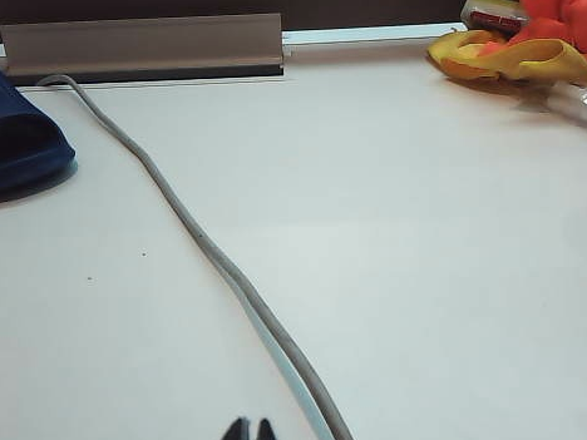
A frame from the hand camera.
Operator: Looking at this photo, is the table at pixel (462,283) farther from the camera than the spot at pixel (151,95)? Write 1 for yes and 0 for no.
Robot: 0
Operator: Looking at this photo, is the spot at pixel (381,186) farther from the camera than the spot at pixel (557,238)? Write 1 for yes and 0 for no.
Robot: 1
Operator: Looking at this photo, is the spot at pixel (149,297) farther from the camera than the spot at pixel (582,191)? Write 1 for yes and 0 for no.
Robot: 0
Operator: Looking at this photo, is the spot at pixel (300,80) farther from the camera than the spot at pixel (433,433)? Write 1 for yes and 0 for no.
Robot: 1
